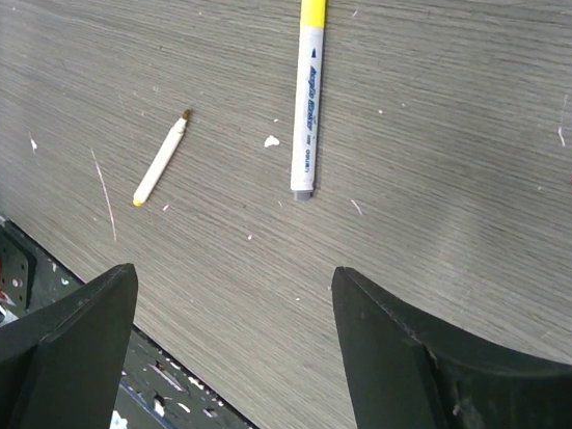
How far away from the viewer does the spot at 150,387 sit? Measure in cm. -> About 37.1 cm
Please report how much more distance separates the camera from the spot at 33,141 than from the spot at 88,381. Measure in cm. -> About 31.3 cm
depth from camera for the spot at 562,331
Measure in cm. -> About 20.4 cm
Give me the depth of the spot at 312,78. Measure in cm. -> About 23.9 cm
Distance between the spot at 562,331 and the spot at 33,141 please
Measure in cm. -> About 43.7 cm
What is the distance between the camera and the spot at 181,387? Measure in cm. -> About 35.1 cm
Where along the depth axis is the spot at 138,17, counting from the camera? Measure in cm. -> About 31.1 cm
